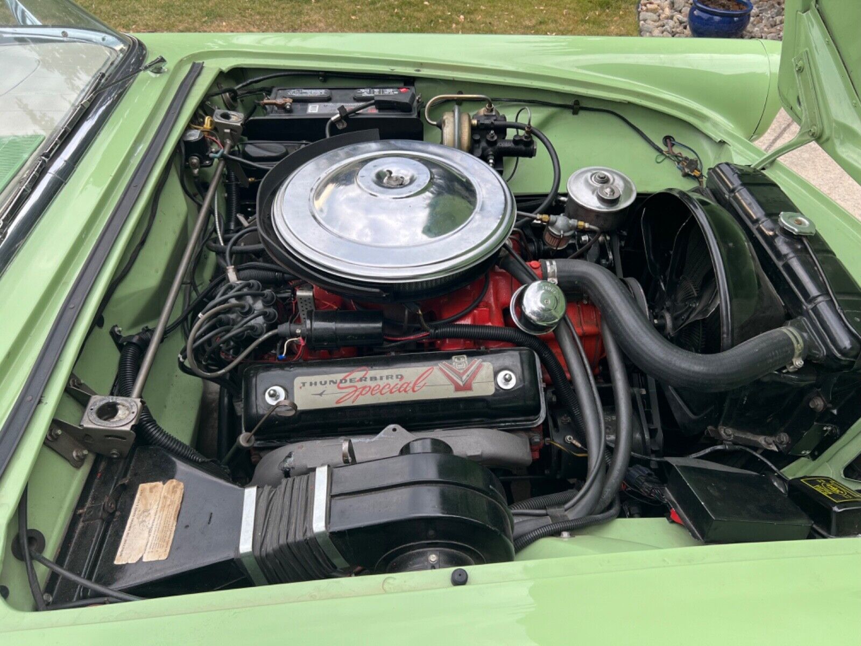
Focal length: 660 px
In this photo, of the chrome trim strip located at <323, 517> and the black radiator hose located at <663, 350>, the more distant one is the black radiator hose.
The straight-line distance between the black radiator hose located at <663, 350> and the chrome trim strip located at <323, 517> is 63.8 centimeters.
